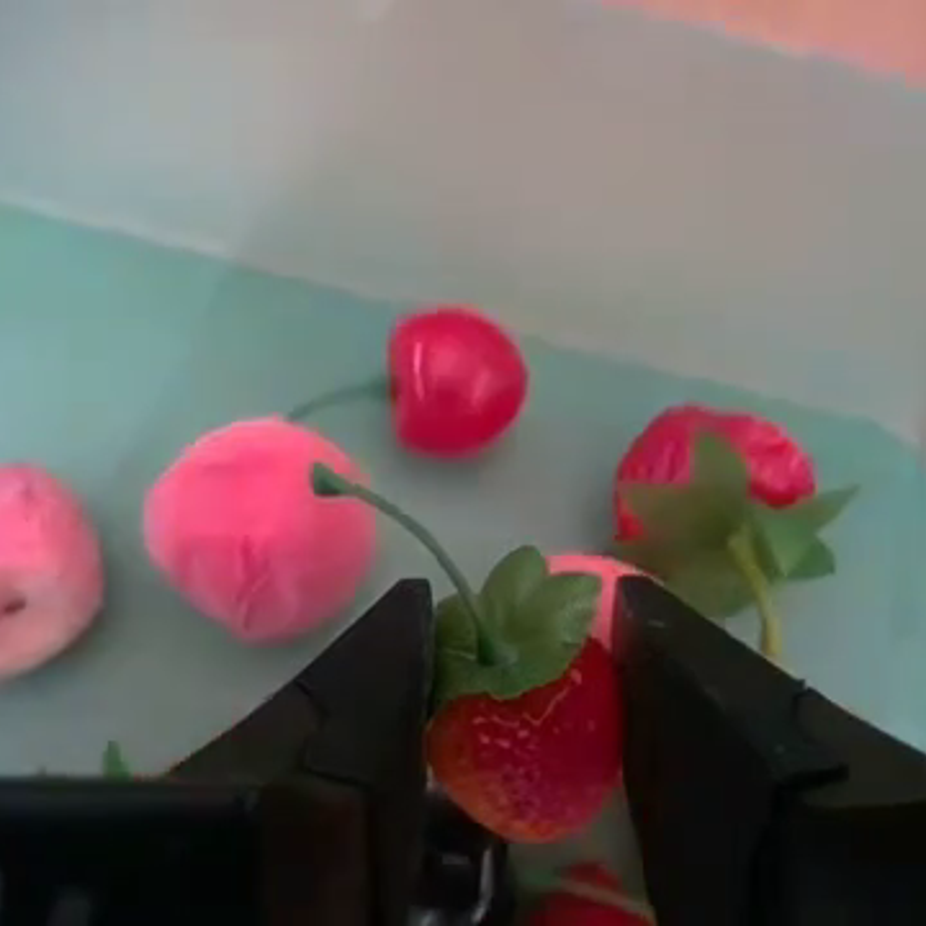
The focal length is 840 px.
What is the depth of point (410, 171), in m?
0.18
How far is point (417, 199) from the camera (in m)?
0.18
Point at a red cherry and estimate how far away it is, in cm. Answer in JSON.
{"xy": [459, 379], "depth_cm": 13.1}
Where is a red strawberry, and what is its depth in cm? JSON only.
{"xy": [533, 747], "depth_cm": 8.6}
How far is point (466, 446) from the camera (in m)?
0.14
